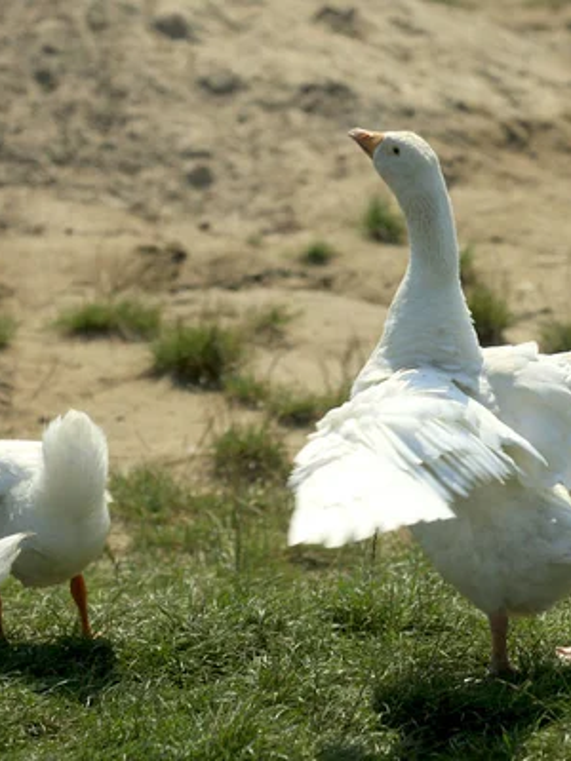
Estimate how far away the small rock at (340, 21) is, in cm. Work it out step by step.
Opposite edges: (313, 15), (362, 31)
Real size ≈ 42.3 cm
Size in the image = sqrt((362 - 313)^2 + (31 - 15)^2) = 52 px
Focal length ≈ 1440 px
Distance = focal length * real size / size in the image = 1440 * 42.3 / 52 = 1171.4 cm
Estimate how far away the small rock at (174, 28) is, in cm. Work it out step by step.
Opposite edges: (151, 26), (190, 26)
Real size ≈ 30.4 cm
Size in the image = 190 - 151 = 39 px
Distance = focal length * real size / size in the image = 1440 * 30.4 / 39 = 1122.5 cm
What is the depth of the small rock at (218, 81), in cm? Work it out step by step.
Opposite edges: (199, 86), (243, 79)
Real size ≈ 33.5 cm
Size in the image = sqrt((243 - 199)^2 + (86 - 79)^2) = 45 px
Distance = focal length * real size / size in the image = 1440 * 33.5 / 45 = 1072.0 cm
